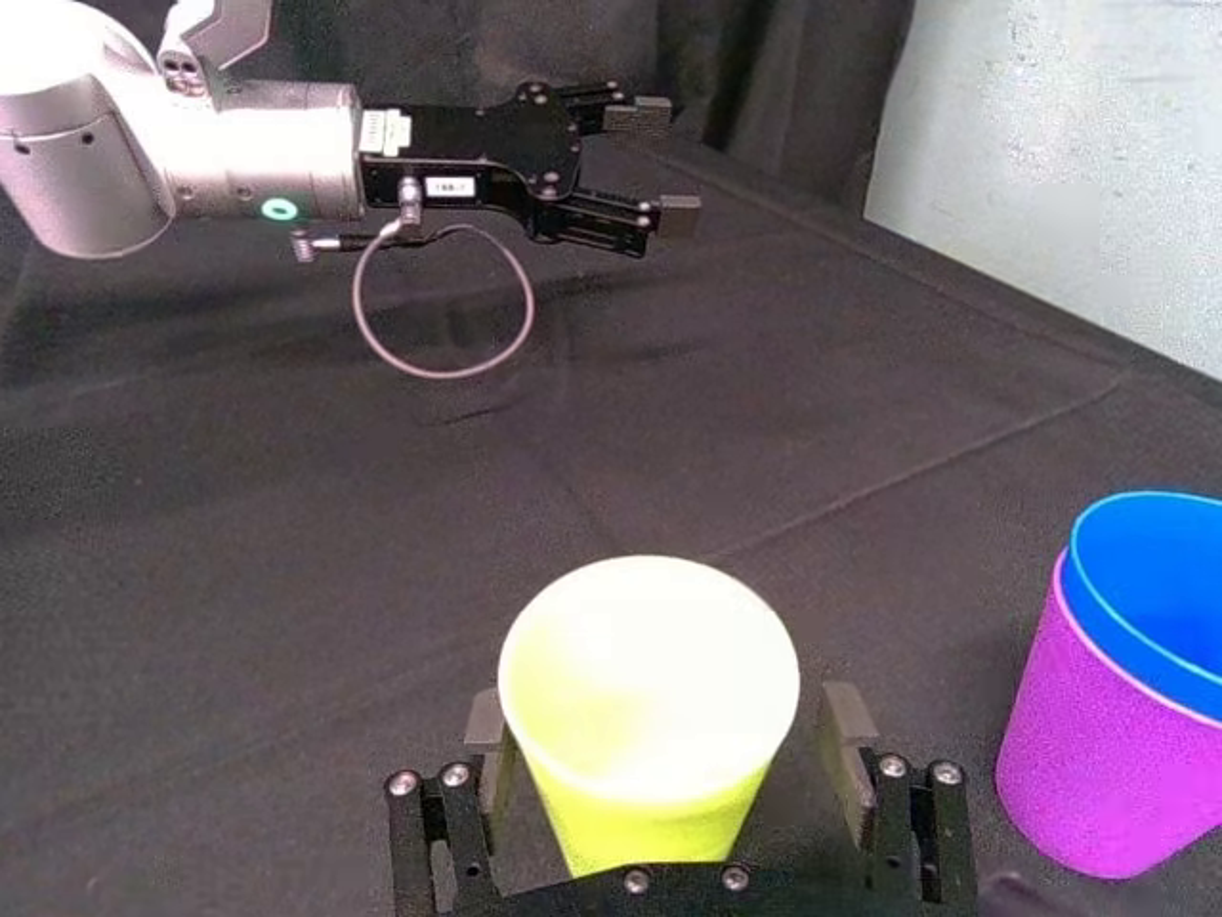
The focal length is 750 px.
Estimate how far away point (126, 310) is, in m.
0.480
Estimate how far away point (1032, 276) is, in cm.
77.3
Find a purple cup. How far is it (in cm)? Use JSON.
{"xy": [1110, 768], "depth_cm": 17.3}
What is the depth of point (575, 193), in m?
0.328
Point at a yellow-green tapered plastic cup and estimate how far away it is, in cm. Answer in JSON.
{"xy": [646, 679], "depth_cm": 19.2}
